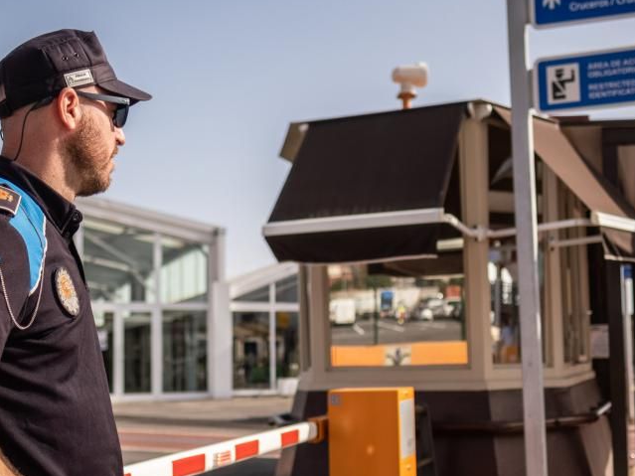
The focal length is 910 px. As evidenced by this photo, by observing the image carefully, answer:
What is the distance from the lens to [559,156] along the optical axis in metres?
6.53

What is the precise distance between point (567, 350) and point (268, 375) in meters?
19.4

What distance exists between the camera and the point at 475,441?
20.6 ft

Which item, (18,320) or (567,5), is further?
(567,5)

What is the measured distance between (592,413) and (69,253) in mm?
5705

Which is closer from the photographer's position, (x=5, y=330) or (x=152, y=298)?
(x=5, y=330)

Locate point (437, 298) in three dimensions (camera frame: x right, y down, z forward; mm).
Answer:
(926, 468, 6978)

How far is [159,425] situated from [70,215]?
1618 centimetres

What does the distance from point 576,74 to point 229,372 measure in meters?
20.6

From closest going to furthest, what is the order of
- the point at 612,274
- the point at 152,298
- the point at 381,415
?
the point at 381,415 < the point at 612,274 < the point at 152,298

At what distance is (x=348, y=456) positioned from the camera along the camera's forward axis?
4.80 metres

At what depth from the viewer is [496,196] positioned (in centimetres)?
741

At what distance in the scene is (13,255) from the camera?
1602mm

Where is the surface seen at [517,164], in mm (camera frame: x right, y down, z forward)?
(1267, -463, 5783)

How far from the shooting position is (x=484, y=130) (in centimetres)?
691

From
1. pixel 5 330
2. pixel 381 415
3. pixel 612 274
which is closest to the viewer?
pixel 5 330

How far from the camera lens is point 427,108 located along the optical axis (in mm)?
6615

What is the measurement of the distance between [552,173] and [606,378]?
5.79 ft

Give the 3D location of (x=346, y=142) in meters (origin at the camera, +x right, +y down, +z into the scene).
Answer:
(0.21, -0.70, 6.74)

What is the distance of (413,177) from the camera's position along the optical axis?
6145 millimetres

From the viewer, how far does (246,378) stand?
26.2 meters

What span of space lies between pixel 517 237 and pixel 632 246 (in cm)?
106

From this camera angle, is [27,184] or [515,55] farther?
[515,55]
